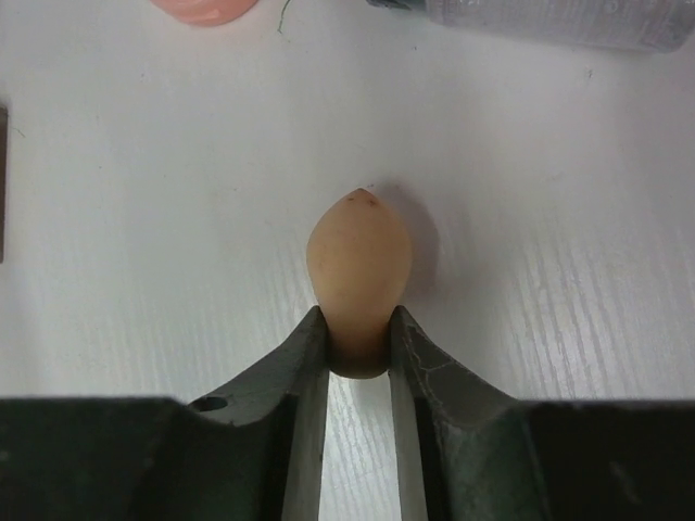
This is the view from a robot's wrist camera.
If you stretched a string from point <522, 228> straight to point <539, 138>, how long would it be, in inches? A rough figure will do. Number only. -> 1
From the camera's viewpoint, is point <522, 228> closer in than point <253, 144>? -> Yes.
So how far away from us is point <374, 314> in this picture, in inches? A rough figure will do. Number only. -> 5
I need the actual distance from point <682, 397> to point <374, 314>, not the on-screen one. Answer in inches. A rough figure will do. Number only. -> 4
